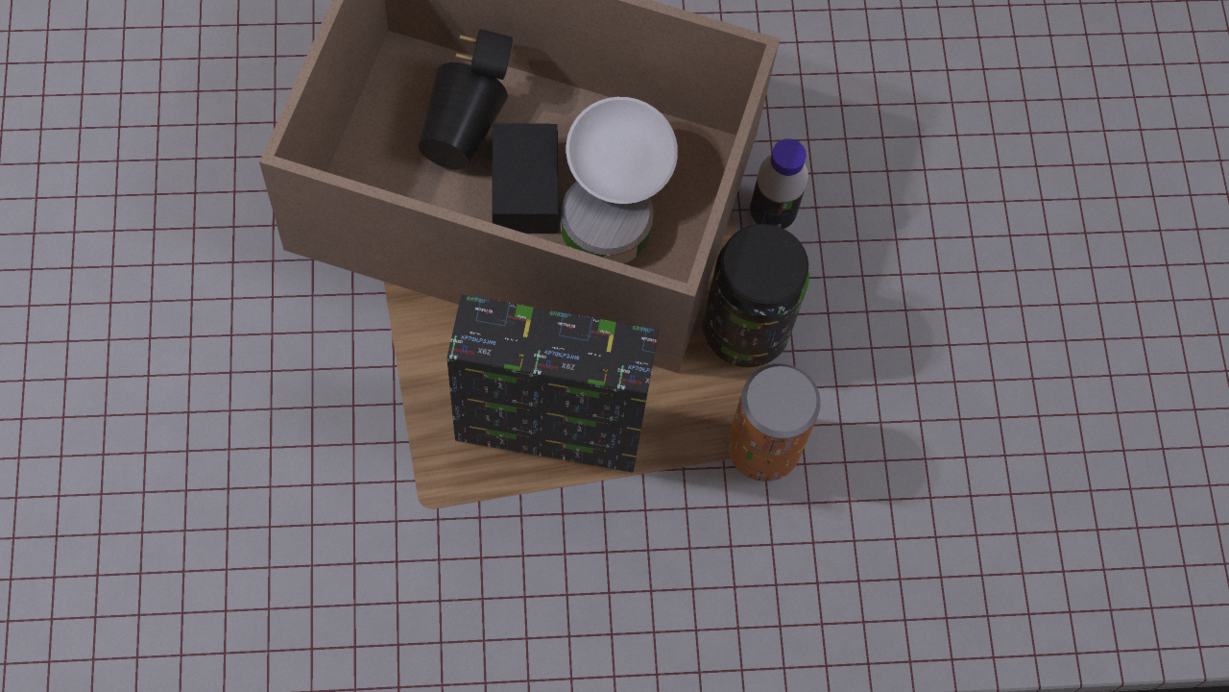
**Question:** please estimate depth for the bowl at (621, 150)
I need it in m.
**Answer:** Close to 1.7 meters.

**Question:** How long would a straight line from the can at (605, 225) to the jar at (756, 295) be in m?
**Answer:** The distance is about 0.2 meters.

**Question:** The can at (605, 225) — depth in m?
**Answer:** I'd say 1.7 meters.

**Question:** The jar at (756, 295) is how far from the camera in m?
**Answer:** Its depth is about 1.5 meters.

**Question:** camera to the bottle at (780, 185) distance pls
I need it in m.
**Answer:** 1.6 meters, roughly.

